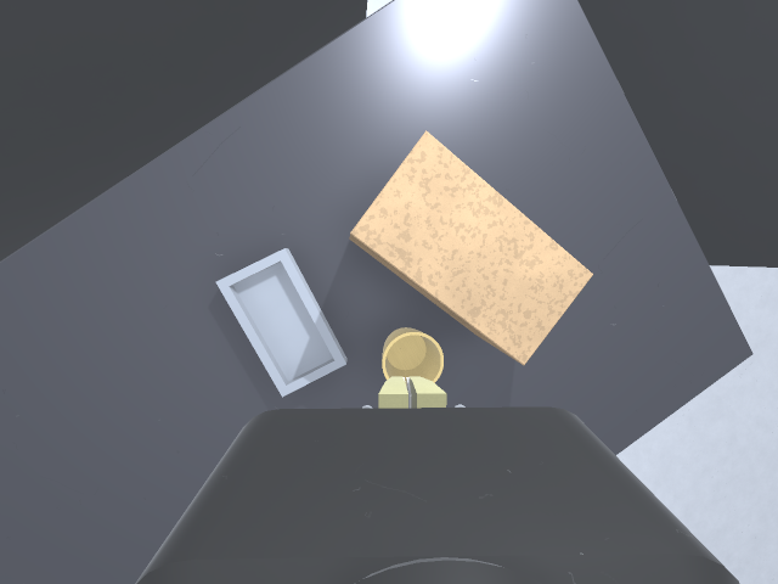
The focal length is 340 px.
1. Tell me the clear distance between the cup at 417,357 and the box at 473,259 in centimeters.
2.6
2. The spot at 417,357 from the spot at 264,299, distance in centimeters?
15.7
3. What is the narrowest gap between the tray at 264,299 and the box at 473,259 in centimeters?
5.5
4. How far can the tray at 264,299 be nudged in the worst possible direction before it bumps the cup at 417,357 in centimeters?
3.4
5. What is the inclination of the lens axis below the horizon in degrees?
81
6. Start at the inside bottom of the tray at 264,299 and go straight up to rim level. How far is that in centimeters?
1.0
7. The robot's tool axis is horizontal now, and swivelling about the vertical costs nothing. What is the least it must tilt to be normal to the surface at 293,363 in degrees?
90
